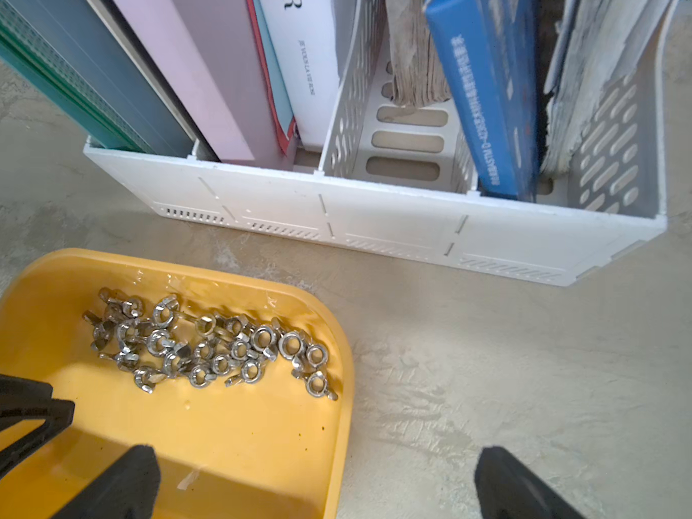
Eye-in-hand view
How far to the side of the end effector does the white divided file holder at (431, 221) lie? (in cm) 6.5 centimetres right
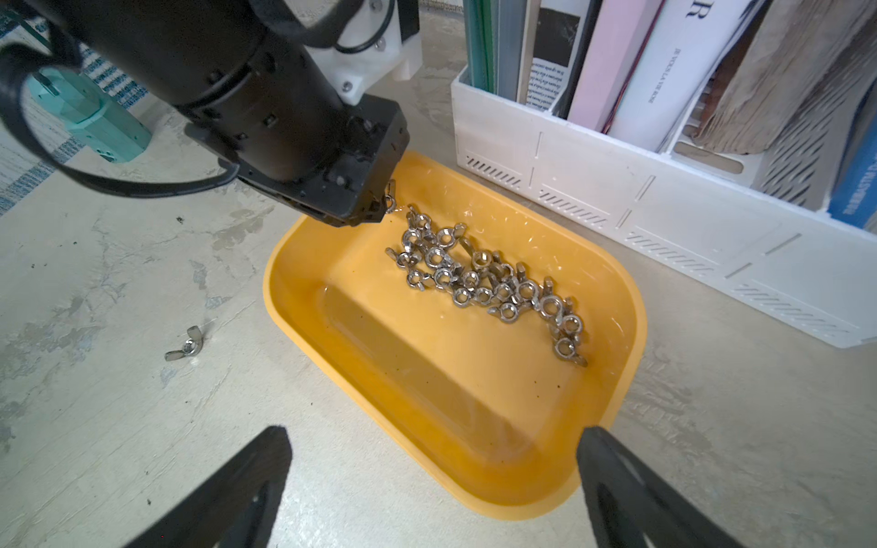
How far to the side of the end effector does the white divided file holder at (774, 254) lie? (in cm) 21.6 centimetres right
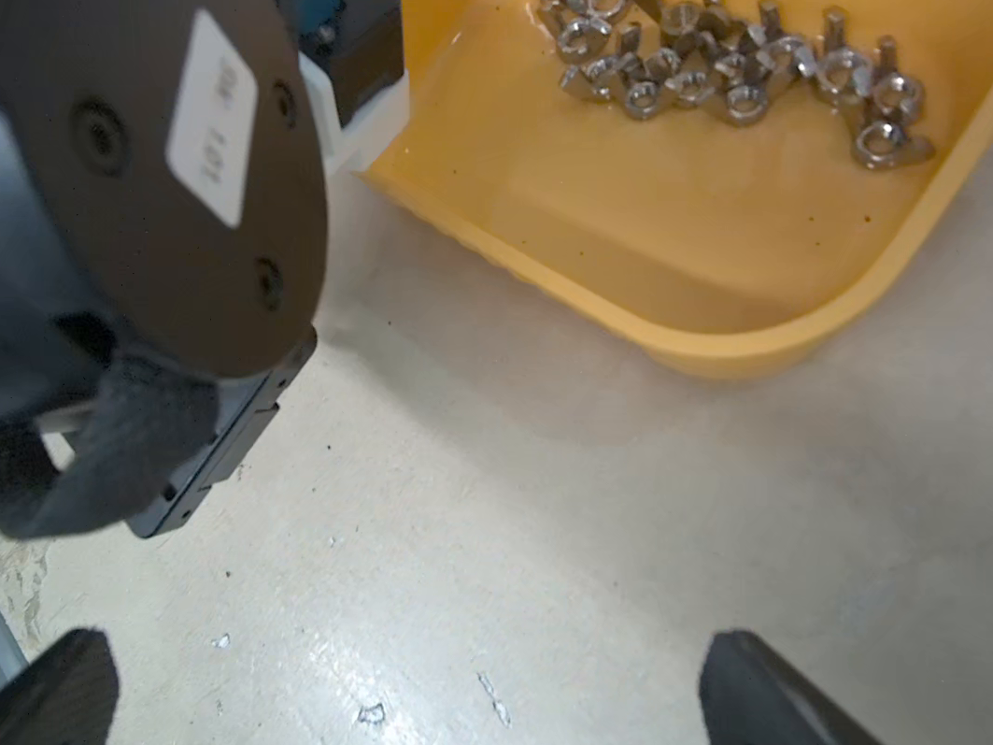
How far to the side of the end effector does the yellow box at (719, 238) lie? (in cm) 12.1 centimetres right
